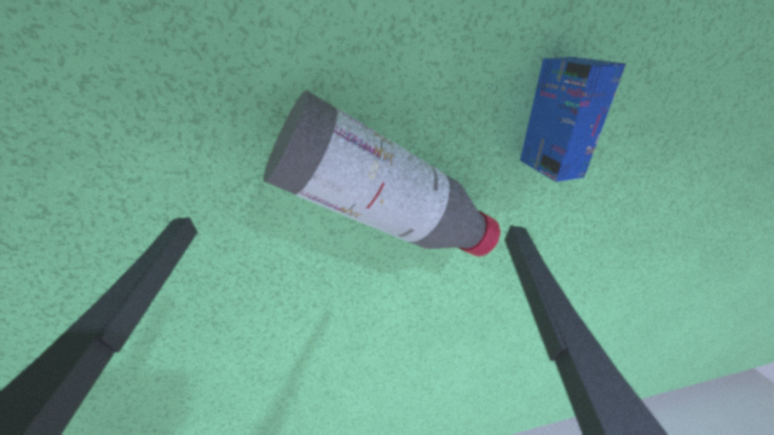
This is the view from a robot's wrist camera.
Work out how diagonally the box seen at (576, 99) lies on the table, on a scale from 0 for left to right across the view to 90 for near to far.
89 deg
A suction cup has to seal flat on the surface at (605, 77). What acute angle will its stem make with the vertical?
0 deg
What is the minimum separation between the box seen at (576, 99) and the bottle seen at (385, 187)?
1.6 inches
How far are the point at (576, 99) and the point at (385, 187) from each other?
4.6 inches
